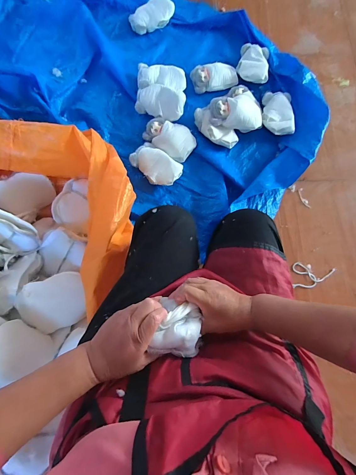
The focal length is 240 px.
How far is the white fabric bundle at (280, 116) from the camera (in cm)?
93.3
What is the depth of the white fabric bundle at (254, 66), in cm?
97.6
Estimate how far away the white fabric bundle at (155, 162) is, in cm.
87.0
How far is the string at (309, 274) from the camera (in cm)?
85.1
